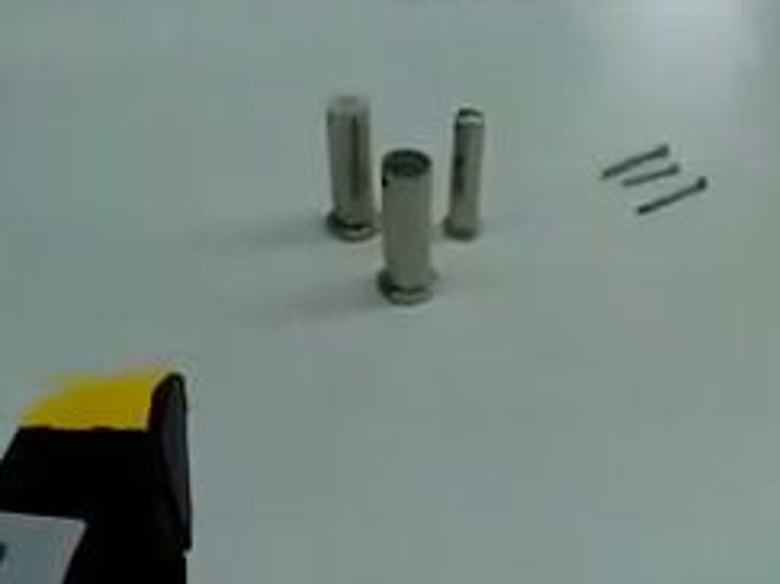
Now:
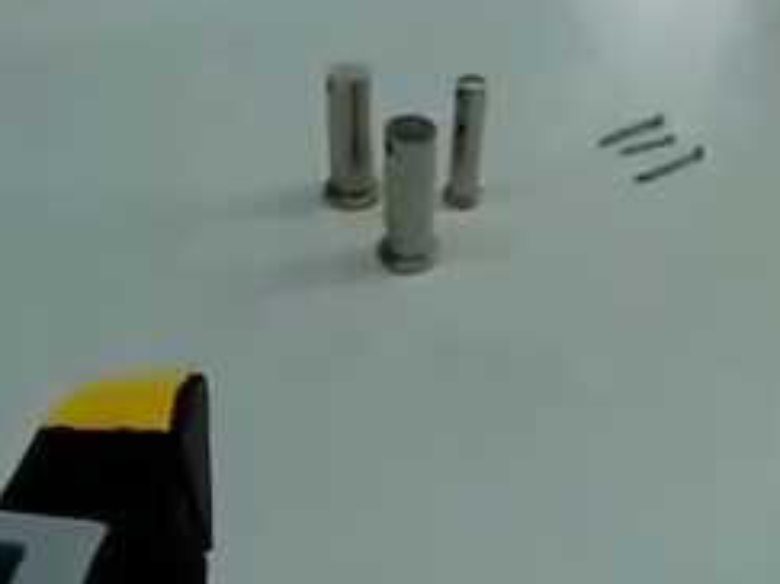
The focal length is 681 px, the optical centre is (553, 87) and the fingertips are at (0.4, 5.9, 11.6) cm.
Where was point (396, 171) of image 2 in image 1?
[392, 204]
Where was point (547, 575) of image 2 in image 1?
out of view
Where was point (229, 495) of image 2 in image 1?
[216, 508]
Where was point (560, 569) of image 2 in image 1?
out of view
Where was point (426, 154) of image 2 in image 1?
[421, 188]
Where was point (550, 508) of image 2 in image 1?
[543, 533]
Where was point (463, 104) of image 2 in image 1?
[461, 137]
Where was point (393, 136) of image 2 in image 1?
[388, 170]
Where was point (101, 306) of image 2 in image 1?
[102, 327]
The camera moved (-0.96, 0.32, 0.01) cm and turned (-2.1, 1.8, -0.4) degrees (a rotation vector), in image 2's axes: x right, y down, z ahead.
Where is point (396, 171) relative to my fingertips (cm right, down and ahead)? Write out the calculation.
Match in image 1: (392, 204)
Lens distortion: small
With the camera's turn undone = (392, 204) rotated by (2.1, -1.8, 0.4) degrees = (369, 178)
Disparity in x = 369 - 396 = -27 px
Pixels from centre = 369 - 553 = -184 px
Depth = (focal length × move right - pixels from centre × move ahead) / disparity = (681 × (-0.96) - (-184) × 0.01) / (-27) = (-653.76 - (-1.84)) / (-27) = -651.92 / (-27) = 24.1 cm
Right of the camera ≈ -5.7 cm
Down from the camera ≈ 3.1 cm
Offset = (right, down, depth) - fingertips = (-5.7, 3.1, 24.1) - (0.4, 5.9, 11.6) = (-6.1, -2.8, 12.5) cm
Is that point where the fingertips would close? no
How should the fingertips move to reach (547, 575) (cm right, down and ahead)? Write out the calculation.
Match in image 1: out of view, so can't triangulate
Depth by eye ≈ 16.5 cm
Right of the camera ≈ -0.2 cm
Down from the camera ≈ 14.6 cm
Offset = (right, down, depth) - fingertips = (-0.2, 14.6, 16.5) - (0.4, 5.9, 11.6) = (-0.6, 8.7, 4.9) cm
Is that point where the fingertips would close? no
